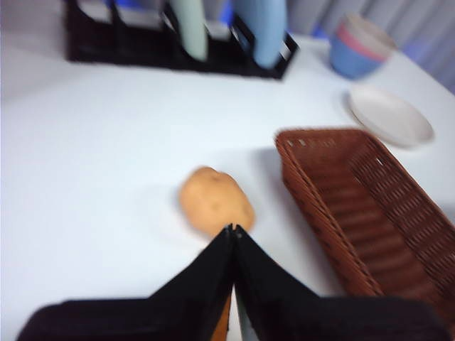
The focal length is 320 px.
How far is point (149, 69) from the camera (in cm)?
54.2
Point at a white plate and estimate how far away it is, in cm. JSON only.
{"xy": [389, 114], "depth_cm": 71.8}
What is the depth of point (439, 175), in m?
0.623
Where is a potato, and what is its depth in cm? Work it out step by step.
Position in the image: (215, 202)
Opposite edges: (188, 222), (239, 188)
Size in pixels = sqrt((239 - 188)**2 + (222 - 188)**2) = 61 px
True size ~ 6.5 cm
Distance from the camera = focal length * true size / size in pixels = 320 * 6.5 / 61 = 34.1 cm
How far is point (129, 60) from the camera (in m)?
0.523
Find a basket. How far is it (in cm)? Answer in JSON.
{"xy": [369, 206], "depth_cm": 44.9}
